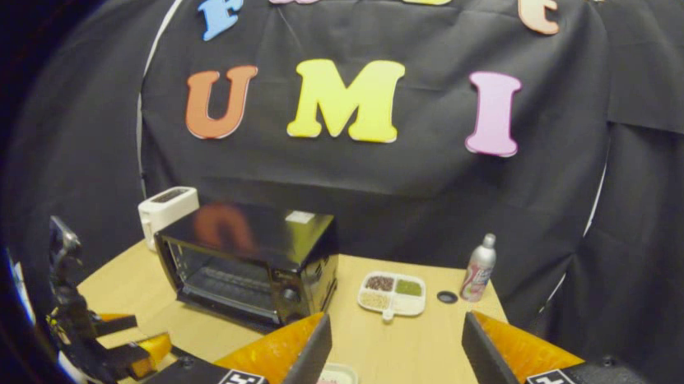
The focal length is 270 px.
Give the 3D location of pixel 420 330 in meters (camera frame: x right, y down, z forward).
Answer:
(0.150, 0.324, 0.454)

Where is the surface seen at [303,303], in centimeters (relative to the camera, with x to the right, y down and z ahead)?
(-7.1, 20.3, 39.5)

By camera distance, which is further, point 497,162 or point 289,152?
point 289,152

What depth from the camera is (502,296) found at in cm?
75.2

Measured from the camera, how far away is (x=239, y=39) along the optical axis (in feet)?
2.543

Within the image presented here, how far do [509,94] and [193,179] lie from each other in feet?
3.862

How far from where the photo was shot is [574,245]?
620 mm

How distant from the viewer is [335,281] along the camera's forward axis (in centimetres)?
60.2

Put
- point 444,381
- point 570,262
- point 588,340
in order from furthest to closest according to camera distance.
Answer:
1. point 570,262
2. point 588,340
3. point 444,381

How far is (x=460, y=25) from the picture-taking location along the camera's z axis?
60.5 cm

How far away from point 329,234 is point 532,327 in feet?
3.068

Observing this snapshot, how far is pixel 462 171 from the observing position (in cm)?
70.8

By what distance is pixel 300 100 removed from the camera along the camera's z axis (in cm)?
80.2

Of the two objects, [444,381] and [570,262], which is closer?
[444,381]

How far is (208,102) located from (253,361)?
3.353 ft

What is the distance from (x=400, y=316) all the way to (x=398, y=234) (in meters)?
0.350

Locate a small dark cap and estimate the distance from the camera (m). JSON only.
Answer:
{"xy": [447, 296], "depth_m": 0.557}

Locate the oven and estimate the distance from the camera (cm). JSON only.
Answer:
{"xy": [252, 259], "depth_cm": 40.0}

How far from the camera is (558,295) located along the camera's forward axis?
2.063 ft
